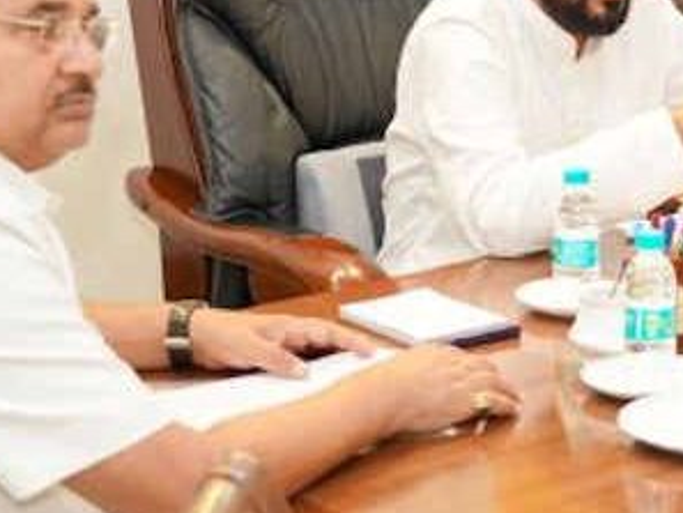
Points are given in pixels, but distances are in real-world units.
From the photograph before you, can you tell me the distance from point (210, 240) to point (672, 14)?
0.74 metres

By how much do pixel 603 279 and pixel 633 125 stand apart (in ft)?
1.28

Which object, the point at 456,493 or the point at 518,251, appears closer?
the point at 456,493

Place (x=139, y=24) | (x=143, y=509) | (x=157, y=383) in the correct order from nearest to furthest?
1. (x=143, y=509)
2. (x=157, y=383)
3. (x=139, y=24)

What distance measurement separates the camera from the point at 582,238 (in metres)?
2.57

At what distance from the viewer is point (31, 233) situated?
6.36 ft

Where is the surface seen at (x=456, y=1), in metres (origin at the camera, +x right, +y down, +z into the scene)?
(0.15, -0.34, 3.11)

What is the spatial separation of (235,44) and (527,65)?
0.45 meters

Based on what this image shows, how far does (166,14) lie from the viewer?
3.30 meters

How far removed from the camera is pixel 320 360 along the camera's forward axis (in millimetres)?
2369

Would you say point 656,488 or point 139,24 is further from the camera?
point 139,24

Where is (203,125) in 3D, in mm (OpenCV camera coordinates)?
(-192, -183, 3285)

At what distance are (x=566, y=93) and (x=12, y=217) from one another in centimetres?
139

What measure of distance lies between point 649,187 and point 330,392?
0.89 metres

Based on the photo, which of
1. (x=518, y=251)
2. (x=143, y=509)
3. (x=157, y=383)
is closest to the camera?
(x=143, y=509)

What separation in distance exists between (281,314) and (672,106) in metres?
0.69

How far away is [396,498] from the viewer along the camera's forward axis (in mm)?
1993

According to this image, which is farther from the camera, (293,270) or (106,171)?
(106,171)

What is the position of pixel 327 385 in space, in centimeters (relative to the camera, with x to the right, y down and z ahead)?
(-1, 12, 221)

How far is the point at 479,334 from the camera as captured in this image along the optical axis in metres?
2.41

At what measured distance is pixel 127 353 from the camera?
2.37 meters

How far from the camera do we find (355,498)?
2.00m

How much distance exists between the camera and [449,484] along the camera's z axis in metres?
2.01
